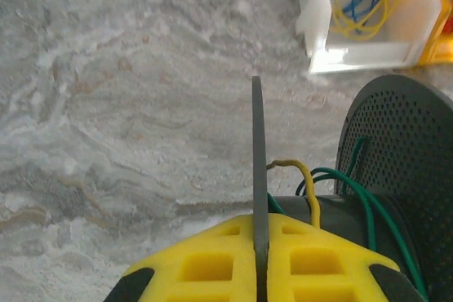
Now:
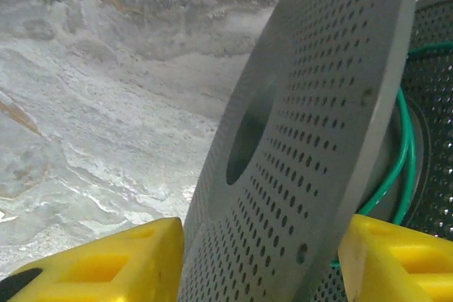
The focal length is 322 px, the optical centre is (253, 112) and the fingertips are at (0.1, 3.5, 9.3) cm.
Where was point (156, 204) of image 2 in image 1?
out of view
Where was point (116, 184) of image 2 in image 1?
out of view
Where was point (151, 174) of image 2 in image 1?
out of view
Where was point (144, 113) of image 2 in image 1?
out of view
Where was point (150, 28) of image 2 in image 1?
[123, 239]
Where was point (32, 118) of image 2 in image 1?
out of view
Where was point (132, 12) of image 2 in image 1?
[109, 227]
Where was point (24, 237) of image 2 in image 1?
out of view
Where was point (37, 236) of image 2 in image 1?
out of view
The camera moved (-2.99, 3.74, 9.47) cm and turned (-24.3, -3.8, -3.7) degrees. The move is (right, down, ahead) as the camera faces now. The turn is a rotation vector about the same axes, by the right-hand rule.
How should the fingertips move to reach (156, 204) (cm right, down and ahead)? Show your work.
Same point in image 1: out of view, so can't triangulate
Estimated depth ≈ 26.6 cm
Right of the camera = (x − centre x) × depth ÷ focal length = (156 − 253) × 26.6 ÷ 322 = -8.0 cm
Down from the camera = (y − centre y) × depth ÷ focal length = (204 − 112) × 26.6 ÷ 322 = 7.6 cm
From the fingertips = (right, down, depth) − fingertips = (-8.0, 7.6, 26.6) − (0.1, 3.5, 9.3) = (-8.1, 4.1, 17.3) cm
Between the fingers? no
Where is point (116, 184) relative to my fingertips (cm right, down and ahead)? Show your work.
Same point in image 1: out of view, so can't triangulate
Estimated depth ≈ 25.8 cm
Right of the camera ≈ -11.1 cm
Down from the camera ≈ 5.9 cm
From the fingertips = (right, down, depth) − fingertips = (-11.1, 5.9, 25.8) − (0.1, 3.5, 9.3) = (-11.2, 2.4, 16.5) cm
Between the fingers? no
